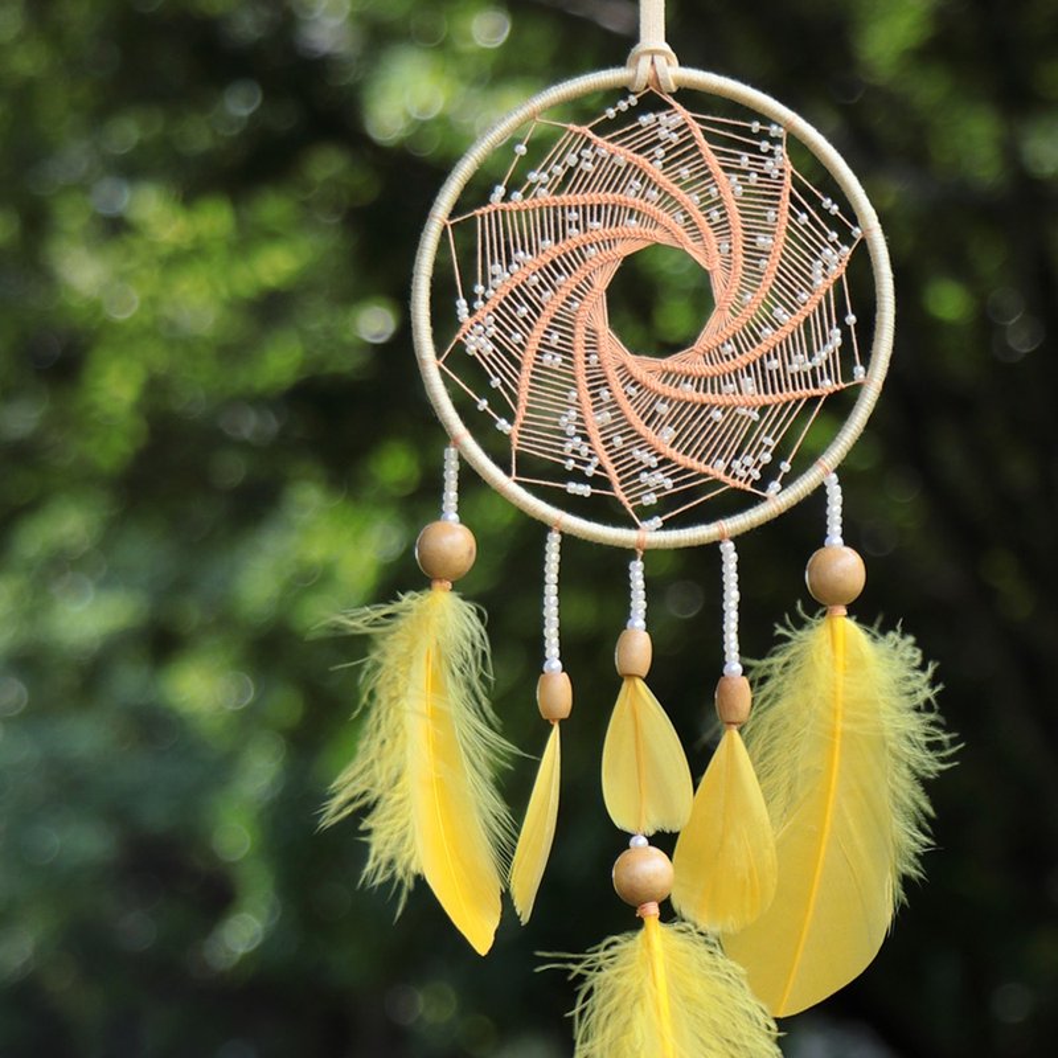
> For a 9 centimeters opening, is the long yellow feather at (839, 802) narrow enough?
yes
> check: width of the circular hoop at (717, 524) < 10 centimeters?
no
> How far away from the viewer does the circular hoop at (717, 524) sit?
about 62.4 centimeters
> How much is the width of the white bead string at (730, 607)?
about 0.4 centimeters
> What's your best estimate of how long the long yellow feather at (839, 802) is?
about 10.5 centimeters
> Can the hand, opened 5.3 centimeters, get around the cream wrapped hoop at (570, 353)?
no
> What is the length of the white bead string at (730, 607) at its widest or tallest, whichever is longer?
about 3.6 centimeters
